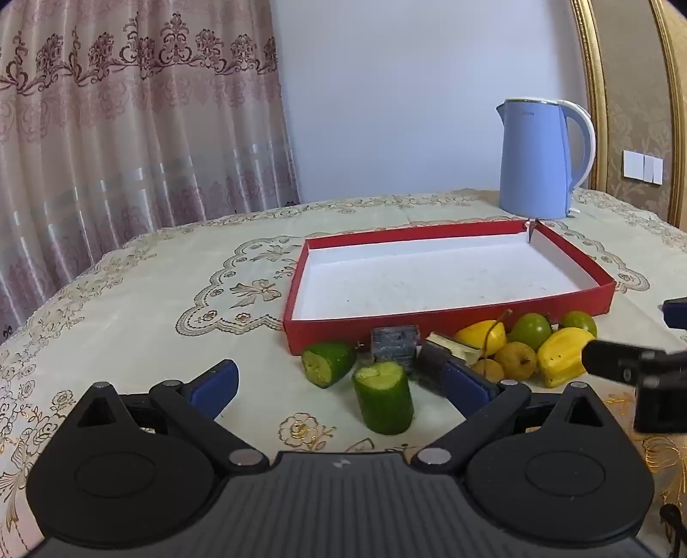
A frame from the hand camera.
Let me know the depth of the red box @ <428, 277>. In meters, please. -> Approx. 0.344 meters
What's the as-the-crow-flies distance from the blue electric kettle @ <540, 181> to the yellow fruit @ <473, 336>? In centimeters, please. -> Approx. 45.1 centimeters
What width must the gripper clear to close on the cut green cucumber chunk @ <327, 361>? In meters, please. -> Approx. 0.038 meters
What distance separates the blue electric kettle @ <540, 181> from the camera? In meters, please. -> Approx. 0.487 meters
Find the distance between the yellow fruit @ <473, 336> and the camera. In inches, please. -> Approx. 8.3 inches
